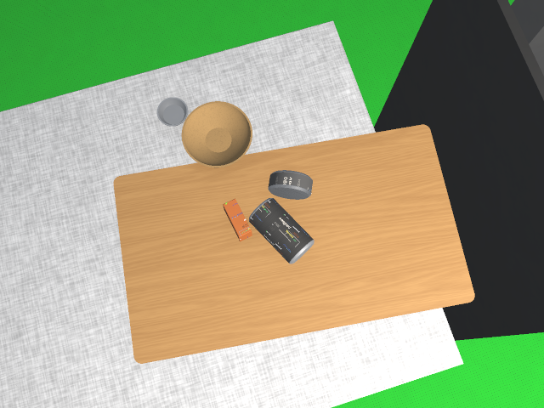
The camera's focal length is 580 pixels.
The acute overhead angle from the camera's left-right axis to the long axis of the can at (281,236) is 47 deg.
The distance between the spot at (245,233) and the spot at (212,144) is 21 cm.
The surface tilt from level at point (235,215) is 0 deg.
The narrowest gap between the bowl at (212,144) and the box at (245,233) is 7 cm.
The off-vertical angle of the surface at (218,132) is 89 deg.
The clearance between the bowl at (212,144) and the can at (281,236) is 10 cm.
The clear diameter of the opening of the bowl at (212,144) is 14 cm.
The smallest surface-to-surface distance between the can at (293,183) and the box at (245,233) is 7 cm.
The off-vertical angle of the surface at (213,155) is 61 deg.
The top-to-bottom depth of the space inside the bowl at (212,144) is 3 cm.
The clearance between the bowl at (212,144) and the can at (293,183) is 7 cm.
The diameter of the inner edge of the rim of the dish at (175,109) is 6 cm.
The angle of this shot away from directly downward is 15 deg.
